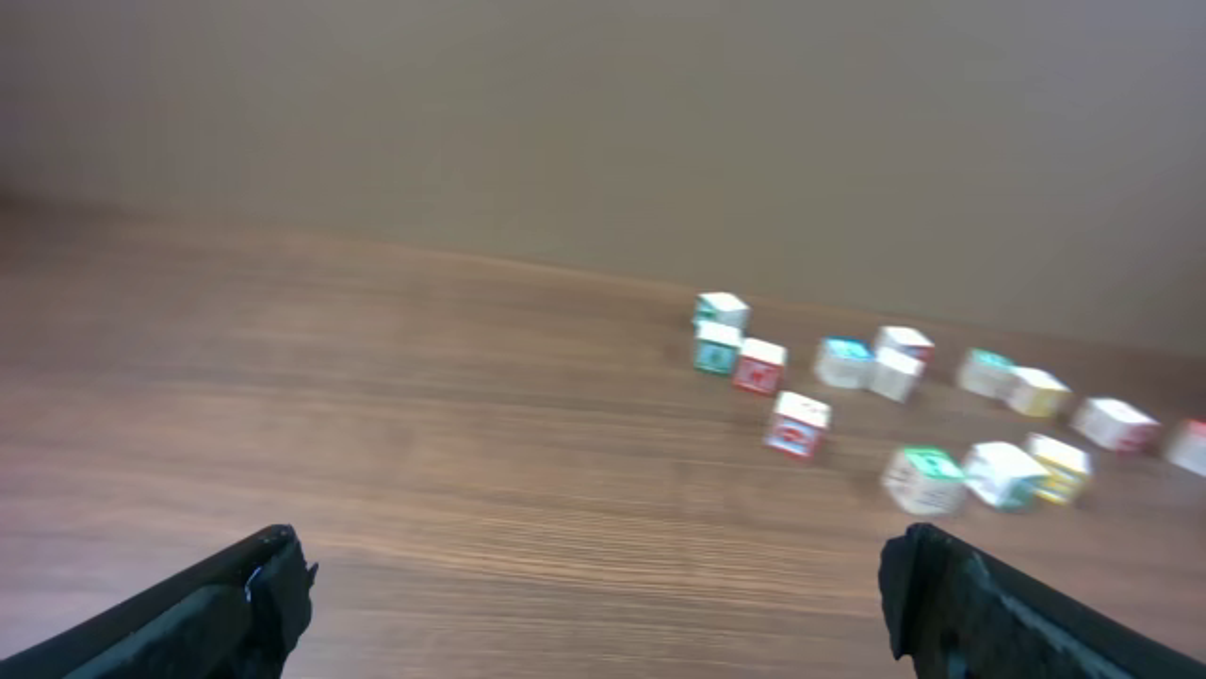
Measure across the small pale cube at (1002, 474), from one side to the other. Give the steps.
Real span ≈ 4.2 cm
Opposite edges: (986, 500), (1019, 448)
Apparent span = √((1019 - 986)² + (500 - 448)²) = 62 px
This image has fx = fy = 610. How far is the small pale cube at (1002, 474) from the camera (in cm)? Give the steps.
Distance from the camera = focal length × real span / apparent span = 610 × 4.2 / 62 = 41.3 cm
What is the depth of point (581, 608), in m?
0.283
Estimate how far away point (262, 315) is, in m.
0.451
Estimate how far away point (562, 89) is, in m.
0.533
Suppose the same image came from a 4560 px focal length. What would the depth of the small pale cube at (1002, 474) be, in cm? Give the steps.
Distance from the camera = focal length × real span / apparent span = 4560 × 4.2 / 62 = 308.9 cm
